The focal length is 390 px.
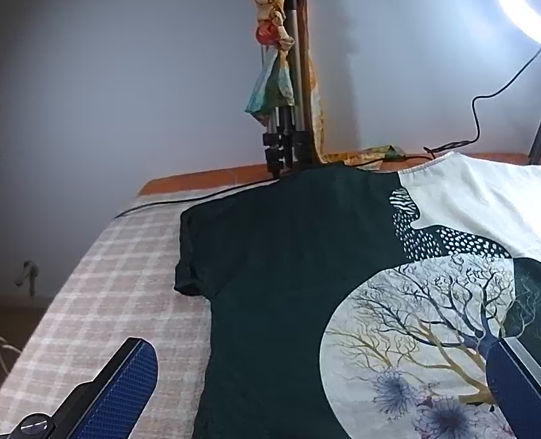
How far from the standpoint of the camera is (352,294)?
0.35 meters

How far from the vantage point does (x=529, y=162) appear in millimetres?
496

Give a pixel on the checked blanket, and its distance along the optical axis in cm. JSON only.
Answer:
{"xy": [118, 287], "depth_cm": 43.6}

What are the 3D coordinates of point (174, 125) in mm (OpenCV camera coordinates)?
(-160, -153, 625)

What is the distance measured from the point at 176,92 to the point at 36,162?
0.36 m

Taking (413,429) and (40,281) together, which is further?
(40,281)

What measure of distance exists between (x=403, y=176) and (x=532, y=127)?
0.25 metres

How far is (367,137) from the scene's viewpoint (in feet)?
1.94

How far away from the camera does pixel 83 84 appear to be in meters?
0.61

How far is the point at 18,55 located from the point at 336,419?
797 mm

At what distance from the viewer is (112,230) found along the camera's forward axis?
21.93 inches

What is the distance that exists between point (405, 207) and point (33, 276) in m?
0.87

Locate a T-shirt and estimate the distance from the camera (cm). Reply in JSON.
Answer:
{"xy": [302, 313], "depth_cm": 34.4}

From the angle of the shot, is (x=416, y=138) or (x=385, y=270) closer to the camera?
(x=385, y=270)

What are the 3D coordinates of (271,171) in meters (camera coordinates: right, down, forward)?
(0.000, -0.070, 0.570)

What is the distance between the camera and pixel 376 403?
0.25 m

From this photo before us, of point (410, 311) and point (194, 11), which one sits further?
point (194, 11)

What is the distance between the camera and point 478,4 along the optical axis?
1.480ft

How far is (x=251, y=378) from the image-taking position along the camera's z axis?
28.9cm
